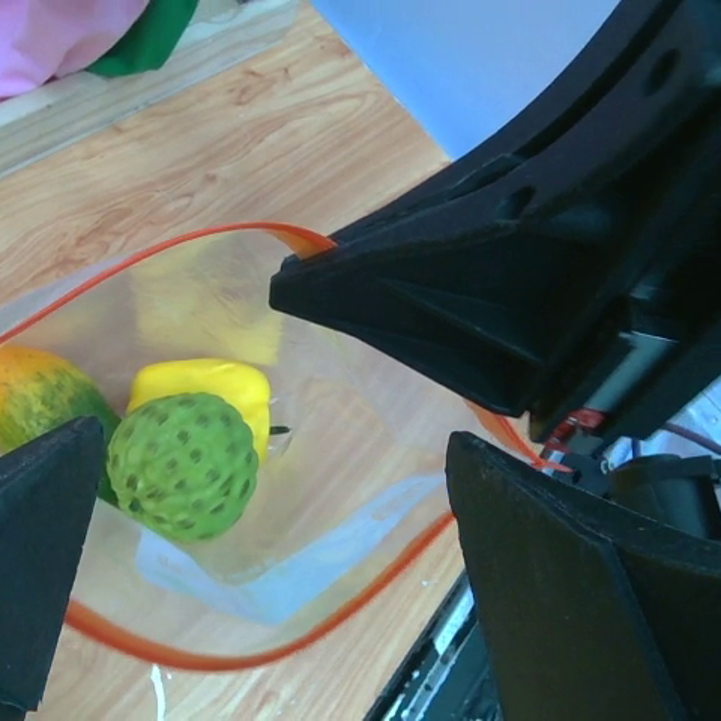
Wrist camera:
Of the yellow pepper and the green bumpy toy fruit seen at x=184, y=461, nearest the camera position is the green bumpy toy fruit.
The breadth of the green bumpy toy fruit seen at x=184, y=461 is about 7.2 cm.
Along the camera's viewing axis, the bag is 43.0 cm out.
